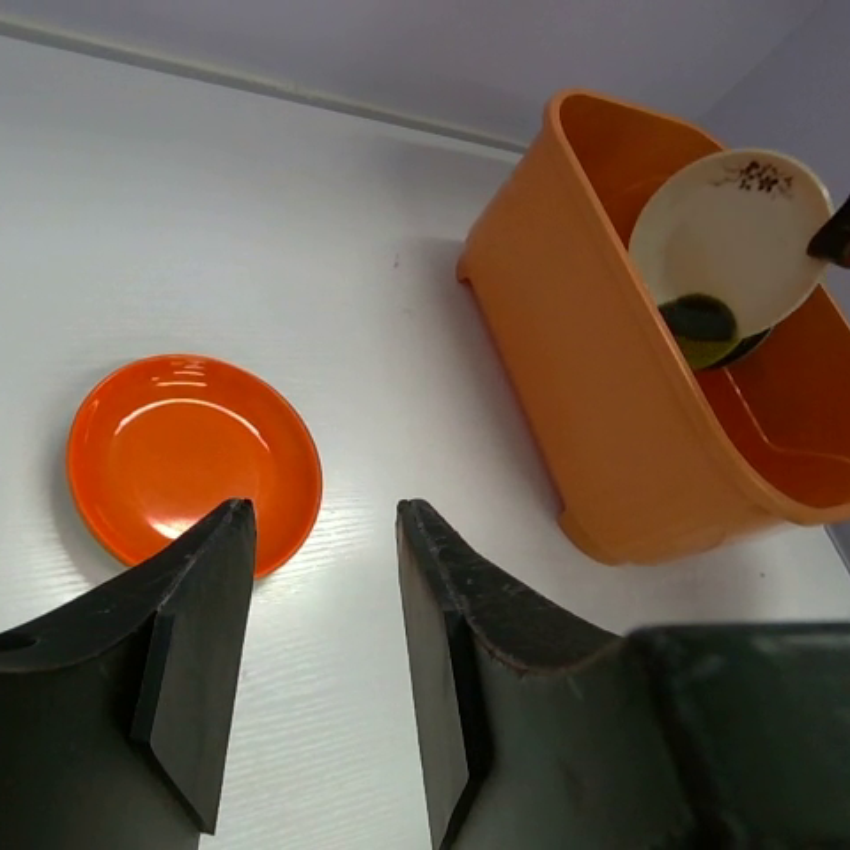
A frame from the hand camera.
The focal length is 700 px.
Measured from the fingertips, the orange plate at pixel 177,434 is 11.5in away.
